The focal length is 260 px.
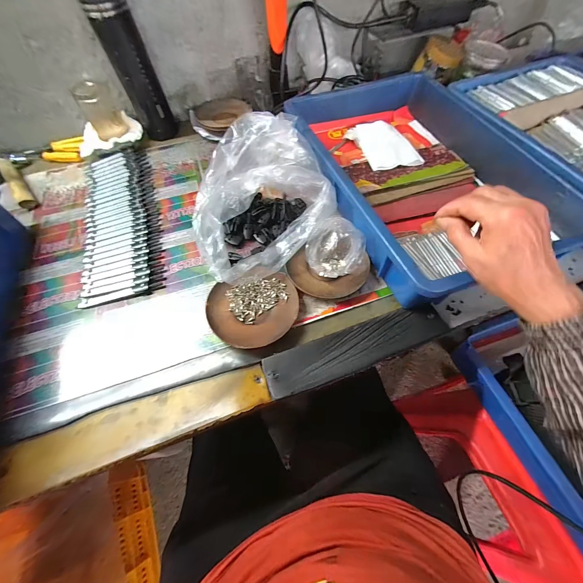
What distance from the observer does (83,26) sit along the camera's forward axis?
422mm

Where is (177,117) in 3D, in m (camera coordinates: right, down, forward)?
(-0.245, -0.372, 0.558)

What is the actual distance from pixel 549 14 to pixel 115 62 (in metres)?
0.96

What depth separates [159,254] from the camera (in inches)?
15.59

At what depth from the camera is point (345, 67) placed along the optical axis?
55.0 centimetres

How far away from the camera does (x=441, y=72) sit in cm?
54.5

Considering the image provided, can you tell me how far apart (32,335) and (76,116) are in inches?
17.18

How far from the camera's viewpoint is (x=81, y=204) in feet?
1.47

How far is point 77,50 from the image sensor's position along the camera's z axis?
0.44m

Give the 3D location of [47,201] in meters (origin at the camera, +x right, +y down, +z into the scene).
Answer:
(-0.423, -0.155, 0.451)

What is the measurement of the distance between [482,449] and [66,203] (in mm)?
808

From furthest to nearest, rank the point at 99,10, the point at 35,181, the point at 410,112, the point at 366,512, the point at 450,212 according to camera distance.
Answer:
the point at 410,112 → the point at 35,181 → the point at 99,10 → the point at 366,512 → the point at 450,212

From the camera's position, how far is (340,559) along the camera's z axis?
253mm

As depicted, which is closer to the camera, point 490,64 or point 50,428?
point 50,428

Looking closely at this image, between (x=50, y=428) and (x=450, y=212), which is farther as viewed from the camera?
(x=50, y=428)

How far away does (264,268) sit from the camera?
1.125 ft

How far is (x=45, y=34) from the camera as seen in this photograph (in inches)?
16.38

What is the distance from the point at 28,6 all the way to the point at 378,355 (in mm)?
713

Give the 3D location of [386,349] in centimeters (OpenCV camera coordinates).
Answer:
(11.4, 7.0, 31.4)

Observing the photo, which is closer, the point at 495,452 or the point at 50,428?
the point at 50,428

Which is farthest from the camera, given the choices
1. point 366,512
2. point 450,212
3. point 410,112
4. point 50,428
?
point 410,112

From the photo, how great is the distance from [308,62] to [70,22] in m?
0.41

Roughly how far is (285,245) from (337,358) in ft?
0.56
